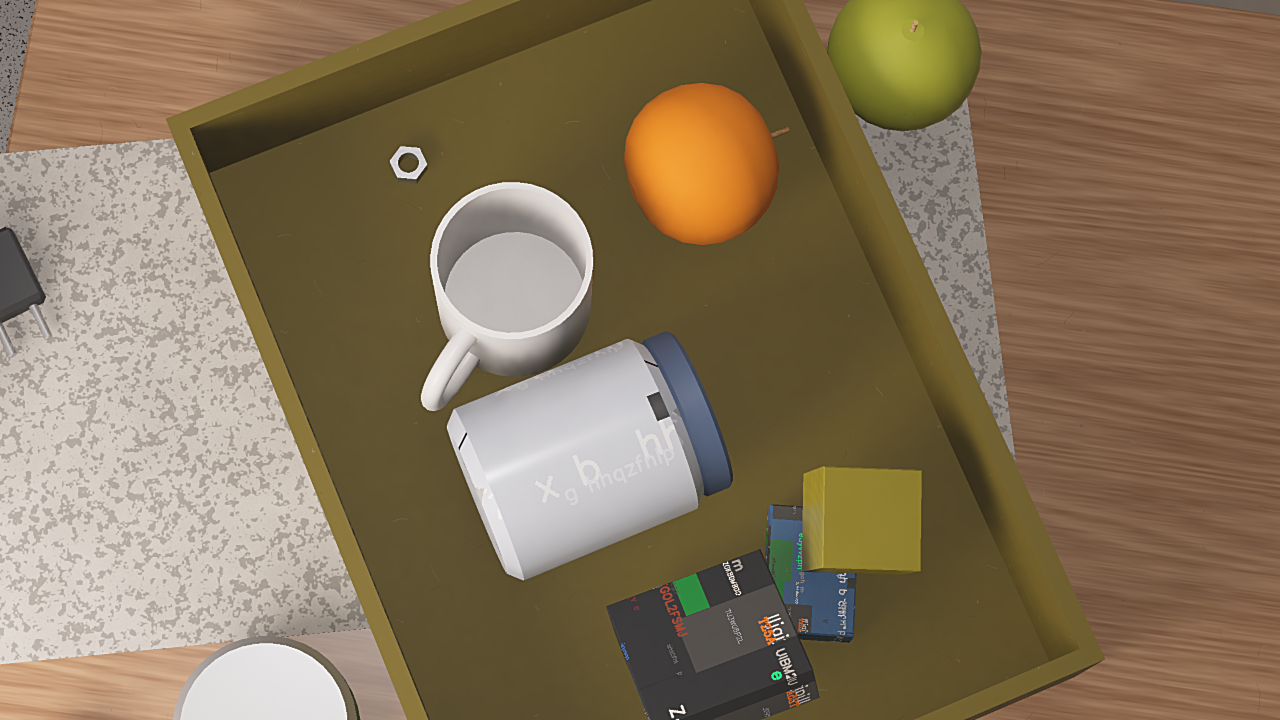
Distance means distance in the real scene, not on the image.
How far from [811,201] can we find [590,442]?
0.646 ft

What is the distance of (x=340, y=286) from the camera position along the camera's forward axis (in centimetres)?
131.8

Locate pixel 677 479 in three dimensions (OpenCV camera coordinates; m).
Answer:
(0.017, 0.054, 1.228)

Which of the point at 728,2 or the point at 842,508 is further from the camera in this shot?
the point at 728,2

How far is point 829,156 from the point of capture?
4.325 ft

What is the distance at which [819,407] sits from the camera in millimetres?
1311

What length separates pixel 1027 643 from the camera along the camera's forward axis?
1.288 metres

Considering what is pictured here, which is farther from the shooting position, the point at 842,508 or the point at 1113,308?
the point at 1113,308

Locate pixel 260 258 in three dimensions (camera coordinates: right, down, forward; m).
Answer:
(-0.186, -0.050, 1.321)

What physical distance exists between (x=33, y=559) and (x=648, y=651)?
30.3 centimetres

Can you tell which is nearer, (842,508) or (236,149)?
(842,508)

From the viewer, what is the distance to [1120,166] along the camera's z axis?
4.420 feet

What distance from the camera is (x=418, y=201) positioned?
132.9 centimetres

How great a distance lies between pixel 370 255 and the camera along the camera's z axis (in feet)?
4.338

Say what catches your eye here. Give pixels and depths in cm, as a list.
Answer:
- nut [408, 154]: 132.9 cm
- mug [508, 285]: 131.7 cm

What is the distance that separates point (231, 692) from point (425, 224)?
250mm

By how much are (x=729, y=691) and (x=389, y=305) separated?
26.4cm

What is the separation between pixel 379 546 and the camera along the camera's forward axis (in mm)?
1290
